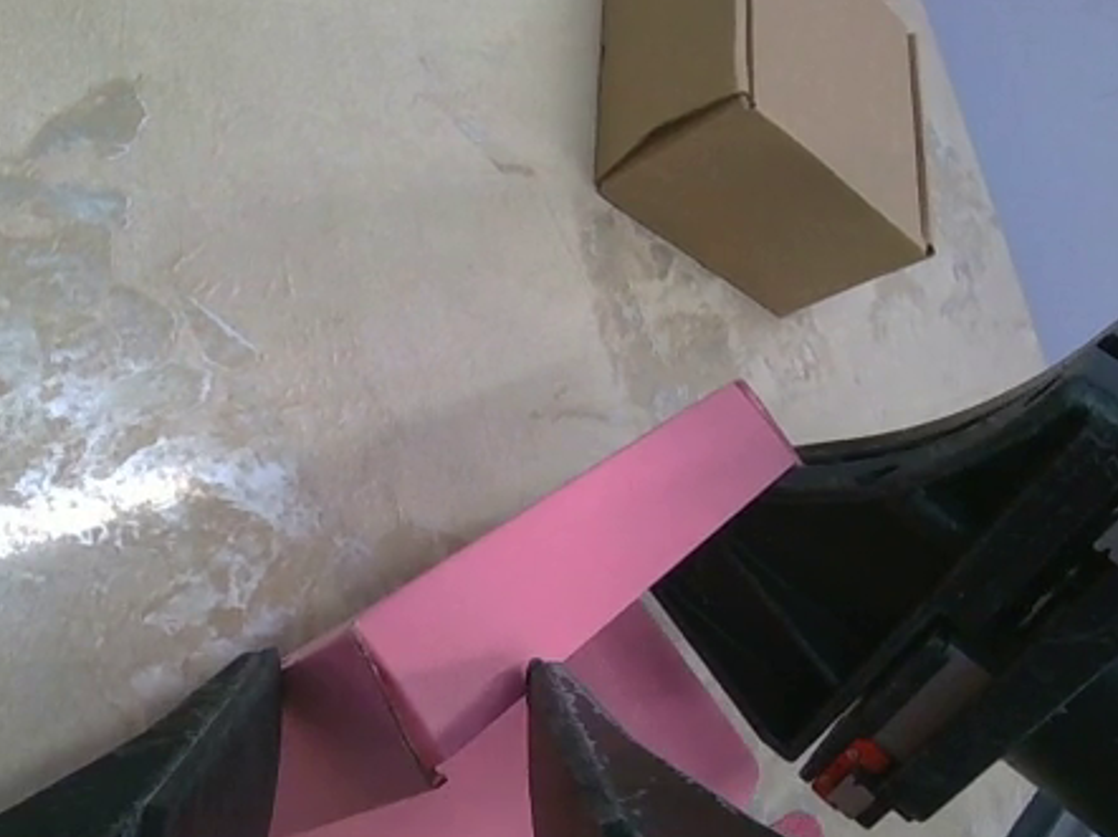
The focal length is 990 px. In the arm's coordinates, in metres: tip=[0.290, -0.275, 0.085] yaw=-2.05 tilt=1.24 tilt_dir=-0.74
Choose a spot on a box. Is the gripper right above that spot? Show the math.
Box: at (757, 94)
Spot straight below the gripper: (401, 681)
Offset right in the image ≈ 0.131 m
Offset up in the image ≈ 0.186 m
Image right, in the arm's axes = (cos(yaw), sin(yaw)) = (cos(-2.05), sin(-2.05)) = (-0.461, -0.887)
Image up, in the arm's axes = (-sin(yaw), cos(yaw)) = (0.887, -0.461)
Move = offset right × image right + offset up × image up = 0.131 × (-0.461, -0.887) + 0.186 × (0.887, -0.461) = (0.105, -0.202) m
Target = tip + move = (0.290, -0.275) + (0.105, -0.202) = (0.395, -0.477) m
Distance to move = √(0.105² + (-0.202)²) = 0.228 m
Lined up (within 0.02 m)? 0.228 ≥ 0.02, so no
